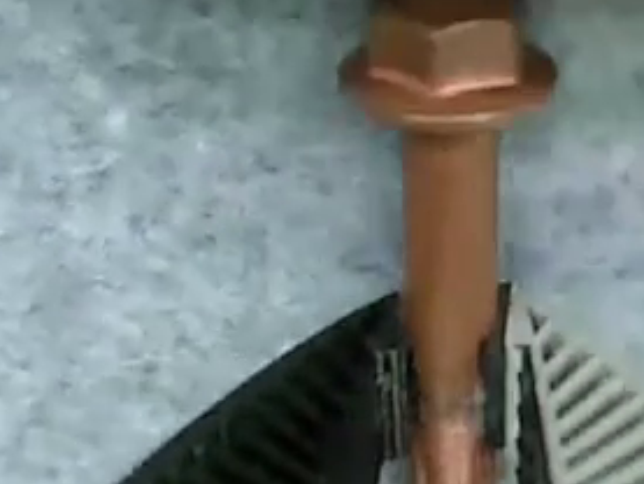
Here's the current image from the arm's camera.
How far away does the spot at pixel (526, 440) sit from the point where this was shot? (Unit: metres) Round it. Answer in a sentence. Measured from the camera, the spot at pixel (526, 440) is 0.10 m away.
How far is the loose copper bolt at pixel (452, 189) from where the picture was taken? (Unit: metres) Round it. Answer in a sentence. The depth of the loose copper bolt at pixel (452, 189) is 0.09 m.
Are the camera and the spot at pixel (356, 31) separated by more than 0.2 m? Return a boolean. false
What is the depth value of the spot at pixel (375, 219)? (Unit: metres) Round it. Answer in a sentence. The spot at pixel (375, 219) sits 0.10 m from the camera.
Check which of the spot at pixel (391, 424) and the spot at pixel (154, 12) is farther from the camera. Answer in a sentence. Of the spot at pixel (391, 424) and the spot at pixel (154, 12), the one with the larger depth is the spot at pixel (391, 424).
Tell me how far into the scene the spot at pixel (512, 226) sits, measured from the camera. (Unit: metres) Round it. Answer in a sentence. The spot at pixel (512, 226) sits 0.10 m from the camera.
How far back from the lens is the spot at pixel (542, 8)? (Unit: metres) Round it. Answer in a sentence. Looking through the camera, the spot at pixel (542, 8) is about 0.09 m away.
